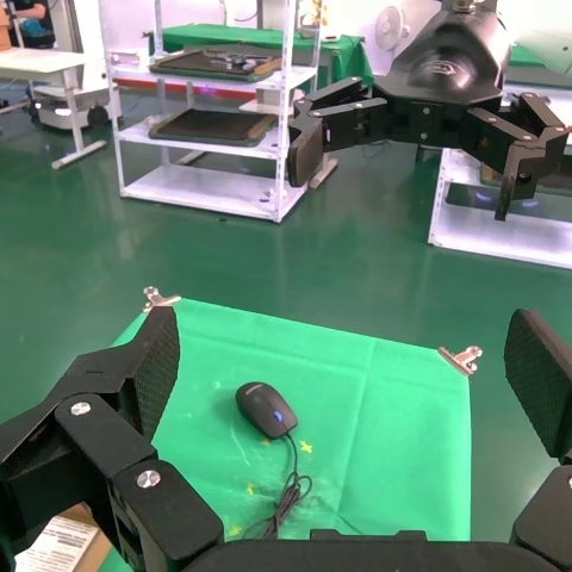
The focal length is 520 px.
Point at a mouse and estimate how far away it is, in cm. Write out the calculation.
Position in the image: (266, 410)
Edge pixels: (251, 423), (280, 394)
Size in pixels = √((280 − 251)² + (423 − 394)²) = 41 px
Real size ≈ 5.8 cm
Depth = focal length × real size ÷ size in pixels = 520 × 5.8 ÷ 41 = 73.6 cm
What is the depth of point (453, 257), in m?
2.447
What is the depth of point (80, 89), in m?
3.198
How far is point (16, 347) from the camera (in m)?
1.765
